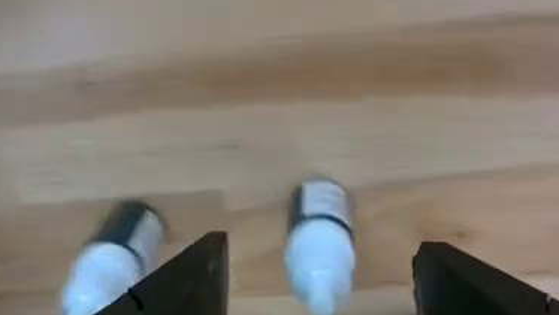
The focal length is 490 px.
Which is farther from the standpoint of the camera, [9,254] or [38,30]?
[9,254]

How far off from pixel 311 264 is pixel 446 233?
5.8cm

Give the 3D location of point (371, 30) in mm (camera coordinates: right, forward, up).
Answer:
(25, 131, 34)

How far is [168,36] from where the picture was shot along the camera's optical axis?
0.14 metres

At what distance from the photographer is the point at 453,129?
5.53 inches

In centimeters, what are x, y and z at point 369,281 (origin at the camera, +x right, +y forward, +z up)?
(3.1, 16.5, -4.3)

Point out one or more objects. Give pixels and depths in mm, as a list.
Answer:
- small whitish-capped bottle (320, 245): 123 mm

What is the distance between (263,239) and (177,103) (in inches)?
2.07

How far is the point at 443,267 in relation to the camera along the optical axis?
0.09 metres

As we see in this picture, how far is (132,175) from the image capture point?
0.15m

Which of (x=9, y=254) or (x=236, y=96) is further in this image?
(x=9, y=254)

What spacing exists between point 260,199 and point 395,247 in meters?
0.05

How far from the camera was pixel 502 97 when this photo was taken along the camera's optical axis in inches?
5.34

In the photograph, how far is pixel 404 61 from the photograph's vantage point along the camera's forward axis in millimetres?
134

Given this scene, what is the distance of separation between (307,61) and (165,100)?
0.141ft

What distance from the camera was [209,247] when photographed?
0.10 metres

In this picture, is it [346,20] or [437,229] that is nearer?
[346,20]

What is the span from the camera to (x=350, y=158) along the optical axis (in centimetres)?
14.7
